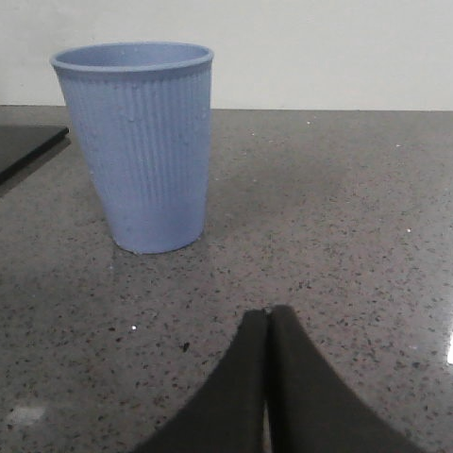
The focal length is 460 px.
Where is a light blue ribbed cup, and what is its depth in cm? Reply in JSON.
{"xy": [140, 142], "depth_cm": 23.1}
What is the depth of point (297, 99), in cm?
53.9
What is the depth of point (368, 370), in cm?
19.4
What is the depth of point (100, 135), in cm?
23.0
